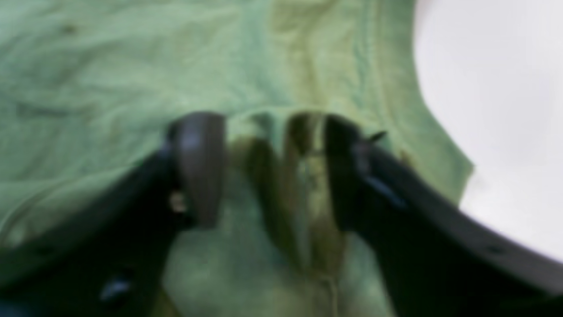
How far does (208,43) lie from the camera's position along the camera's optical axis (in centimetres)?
14.0

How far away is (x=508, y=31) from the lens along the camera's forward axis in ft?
0.52

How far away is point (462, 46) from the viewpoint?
0.16 m

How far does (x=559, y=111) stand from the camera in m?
0.15

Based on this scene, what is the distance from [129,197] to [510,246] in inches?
3.35

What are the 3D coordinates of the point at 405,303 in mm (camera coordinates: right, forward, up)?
(33, 75, -38)

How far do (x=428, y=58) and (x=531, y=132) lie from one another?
0.223 feet

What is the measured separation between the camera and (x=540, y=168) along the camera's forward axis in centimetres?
15.1

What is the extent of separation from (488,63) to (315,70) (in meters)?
0.10

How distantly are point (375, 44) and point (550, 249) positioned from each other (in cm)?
13.9

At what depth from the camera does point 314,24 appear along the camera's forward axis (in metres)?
0.14

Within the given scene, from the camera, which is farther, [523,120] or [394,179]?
[523,120]

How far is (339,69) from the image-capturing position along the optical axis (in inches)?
5.44

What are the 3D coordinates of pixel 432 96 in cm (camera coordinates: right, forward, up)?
(8.3, 15.4, 3.4)

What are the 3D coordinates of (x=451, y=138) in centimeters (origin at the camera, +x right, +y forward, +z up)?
(9.1, 15.2, 1.1)

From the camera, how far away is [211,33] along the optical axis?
0.14 m

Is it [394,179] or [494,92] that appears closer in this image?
[394,179]

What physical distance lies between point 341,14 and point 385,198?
10.9 centimetres

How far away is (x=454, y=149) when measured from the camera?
5.45 inches
